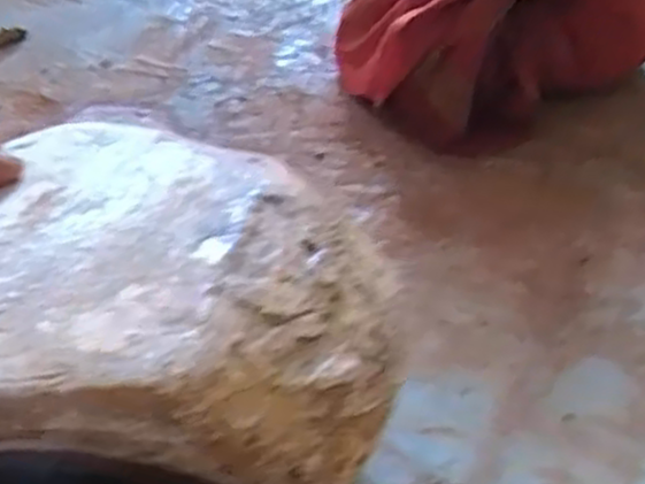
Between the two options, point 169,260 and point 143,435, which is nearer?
point 143,435

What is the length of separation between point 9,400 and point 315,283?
0.111 meters

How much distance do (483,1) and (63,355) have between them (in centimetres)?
36.1

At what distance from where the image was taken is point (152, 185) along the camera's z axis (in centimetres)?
34.7

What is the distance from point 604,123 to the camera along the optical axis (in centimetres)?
55.3

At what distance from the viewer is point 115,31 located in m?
0.701

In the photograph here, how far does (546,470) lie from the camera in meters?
0.377

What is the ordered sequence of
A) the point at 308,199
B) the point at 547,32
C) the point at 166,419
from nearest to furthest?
the point at 166,419
the point at 308,199
the point at 547,32

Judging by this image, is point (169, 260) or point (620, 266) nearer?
point (169, 260)

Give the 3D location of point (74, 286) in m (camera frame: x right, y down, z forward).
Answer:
(-0.082, 0.015, 0.289)

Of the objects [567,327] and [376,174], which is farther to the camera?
[376,174]

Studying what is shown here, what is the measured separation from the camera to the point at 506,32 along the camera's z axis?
52.9 centimetres

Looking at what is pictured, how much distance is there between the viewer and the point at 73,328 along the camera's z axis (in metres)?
0.271

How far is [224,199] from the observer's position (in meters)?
0.328

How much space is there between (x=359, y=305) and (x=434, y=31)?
0.268m

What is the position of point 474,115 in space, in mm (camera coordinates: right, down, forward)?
(91, -77, 546)

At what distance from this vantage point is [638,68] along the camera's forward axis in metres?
0.576

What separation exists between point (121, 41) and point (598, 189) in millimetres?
377

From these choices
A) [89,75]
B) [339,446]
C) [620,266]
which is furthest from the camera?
[89,75]

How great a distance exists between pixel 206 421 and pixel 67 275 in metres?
0.077

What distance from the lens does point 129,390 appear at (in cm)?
24.9

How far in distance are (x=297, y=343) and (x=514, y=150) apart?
29.2 centimetres

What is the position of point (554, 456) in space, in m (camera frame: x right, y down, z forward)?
(0.096, 0.089, 0.383)
